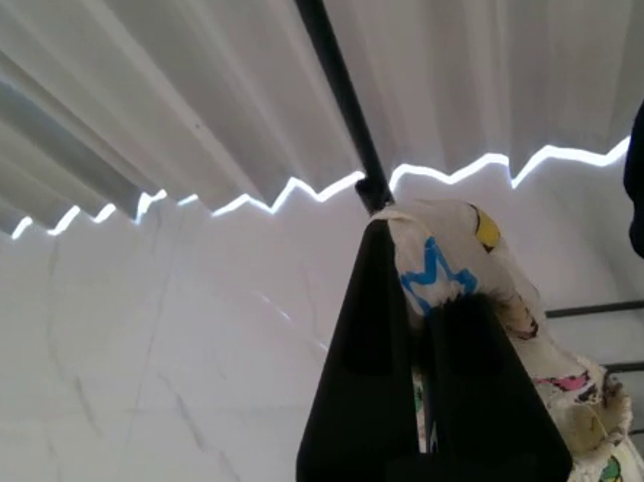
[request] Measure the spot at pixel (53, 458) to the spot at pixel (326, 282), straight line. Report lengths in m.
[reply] ~0.89m
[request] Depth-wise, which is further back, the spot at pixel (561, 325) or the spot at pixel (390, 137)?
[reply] the spot at pixel (390, 137)
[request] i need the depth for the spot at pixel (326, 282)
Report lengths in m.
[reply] ~1.34m
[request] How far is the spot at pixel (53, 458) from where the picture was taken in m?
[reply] ~1.36m
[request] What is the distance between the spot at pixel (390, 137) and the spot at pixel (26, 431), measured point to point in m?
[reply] ~1.35m
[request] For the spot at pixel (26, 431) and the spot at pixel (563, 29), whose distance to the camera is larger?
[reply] the spot at pixel (26, 431)
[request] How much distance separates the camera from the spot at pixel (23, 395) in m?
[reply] ~1.49m
